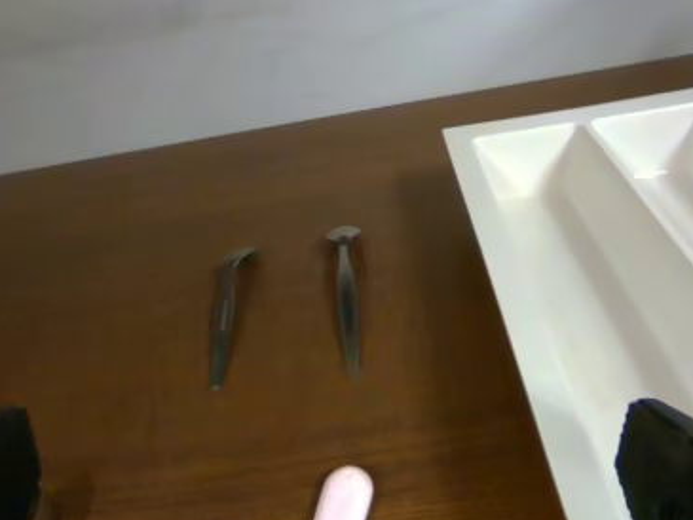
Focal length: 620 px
Q1. With pixel x growing to the right, is the x of the pink-handled utensil located at (340, 511) minus the x of the small spoons located at (228, 315) positive or negative?
A1. Positive.

Q2. Suppose the picture is spun 180°: on which side of the pink-handled utensil located at (340, 511) does the small spoons located at (228, 315) land, left or right?
A2. Right.

